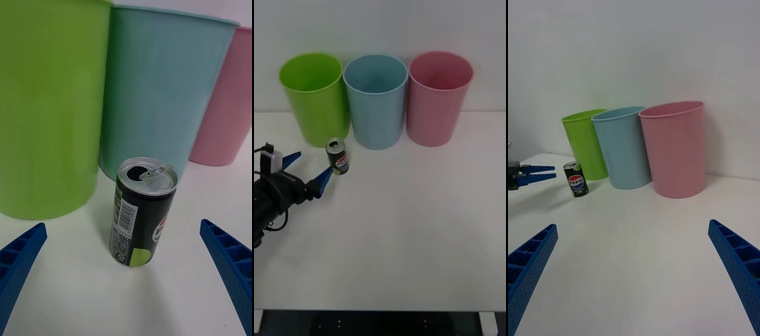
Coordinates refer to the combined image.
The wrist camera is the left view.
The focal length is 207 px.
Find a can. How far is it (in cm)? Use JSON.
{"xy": [144, 211], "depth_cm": 16.6}
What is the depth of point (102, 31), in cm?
18.1
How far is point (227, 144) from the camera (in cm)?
37.8
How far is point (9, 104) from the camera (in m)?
0.166
